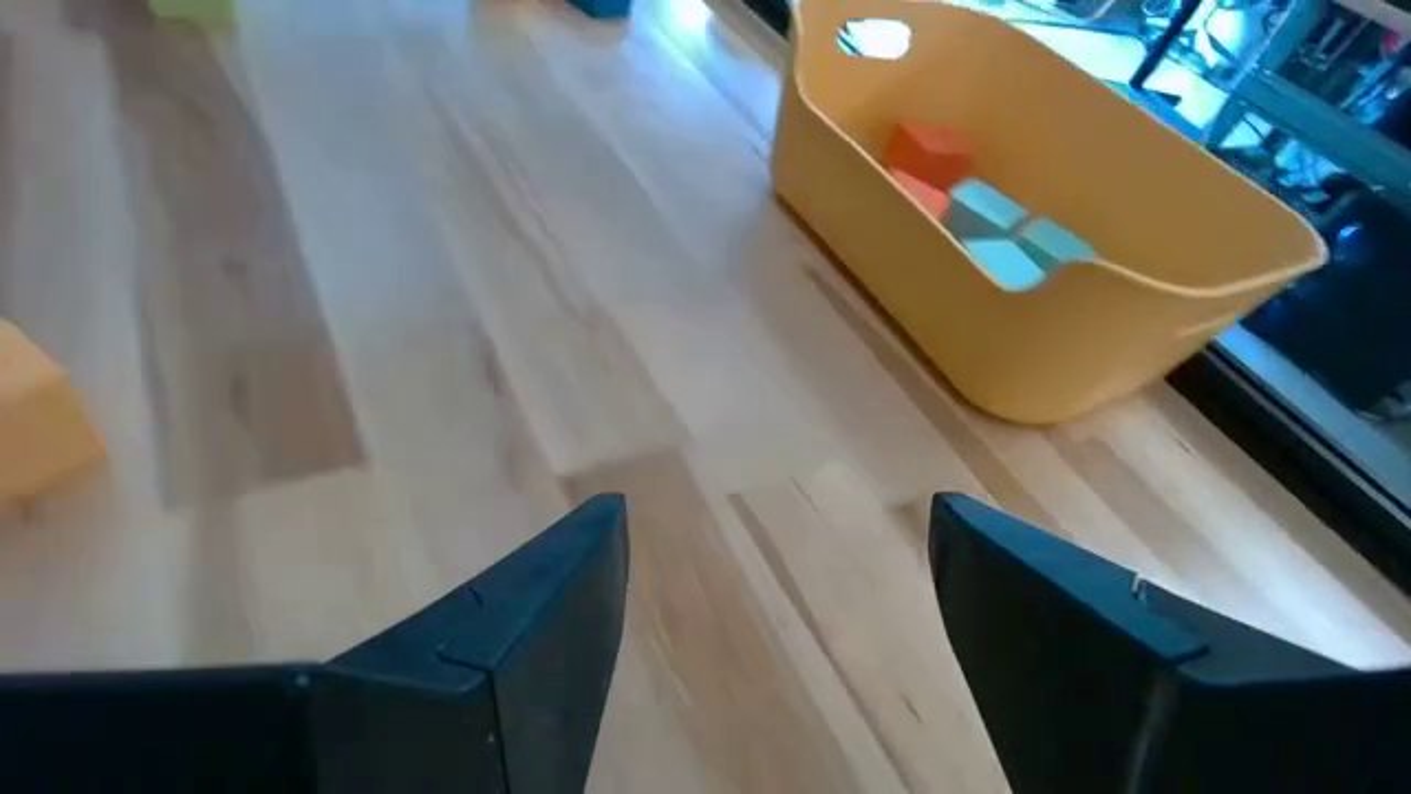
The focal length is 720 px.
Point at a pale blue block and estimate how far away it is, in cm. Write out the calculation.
Location: (986, 212)
Endpoints: (953, 200), (1009, 231)
Span in the image = sqrt((1009 - 953)^2 + (231 - 200)^2) = 64 px
Physical span ≈ 2.7 cm
Depth = focal length * physical span / span in the image = 720 * 2.7 / 64 = 30.4 cm
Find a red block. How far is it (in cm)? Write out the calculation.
Location: (929, 151)
Endpoints: (891, 136), (970, 169)
Span in the image = sqrt((970 - 891)^2 + (169 - 136)^2) = 86 px
Physical span ≈ 4.3 cm
Depth = focal length * physical span / span in the image = 720 * 4.3 / 86 = 36.0 cm
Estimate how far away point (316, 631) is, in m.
0.16
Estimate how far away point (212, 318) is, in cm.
20.3
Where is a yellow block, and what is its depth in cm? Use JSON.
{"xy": [51, 444], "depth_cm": 15.3}
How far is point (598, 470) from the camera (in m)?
0.20
